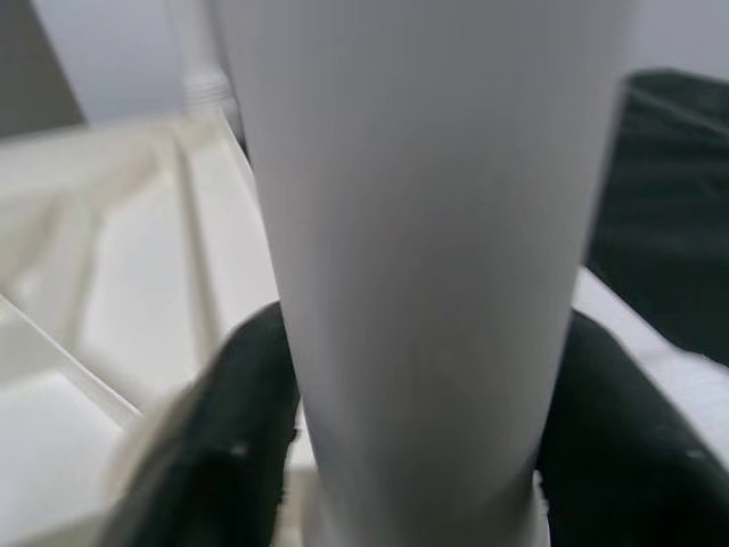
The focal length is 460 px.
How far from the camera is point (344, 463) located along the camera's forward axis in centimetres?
6.4

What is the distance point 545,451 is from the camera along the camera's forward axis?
6.5 centimetres

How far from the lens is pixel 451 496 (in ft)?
0.20

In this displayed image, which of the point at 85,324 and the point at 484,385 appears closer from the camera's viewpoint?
the point at 484,385

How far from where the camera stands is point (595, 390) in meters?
0.06

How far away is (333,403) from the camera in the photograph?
0.198 ft

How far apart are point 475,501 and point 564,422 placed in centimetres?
1.6

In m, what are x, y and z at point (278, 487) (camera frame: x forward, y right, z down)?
(0.064, -0.012, 0.031)

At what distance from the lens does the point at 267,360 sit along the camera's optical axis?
6.8cm

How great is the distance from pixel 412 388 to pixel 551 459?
0.085ft

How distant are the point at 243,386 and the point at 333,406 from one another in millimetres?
13

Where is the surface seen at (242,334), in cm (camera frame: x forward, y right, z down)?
(7.3, -1.9, 1.1)

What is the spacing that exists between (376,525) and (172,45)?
52.5cm

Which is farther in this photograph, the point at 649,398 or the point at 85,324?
the point at 85,324

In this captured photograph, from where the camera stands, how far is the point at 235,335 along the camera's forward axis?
0.243 ft

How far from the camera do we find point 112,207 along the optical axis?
1.236 feet

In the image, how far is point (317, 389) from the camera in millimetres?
62

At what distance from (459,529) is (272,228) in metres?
0.05

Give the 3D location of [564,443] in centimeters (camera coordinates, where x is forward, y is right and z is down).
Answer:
(6.2, 2.7, 2.4)

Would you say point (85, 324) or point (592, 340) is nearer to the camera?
point (592, 340)
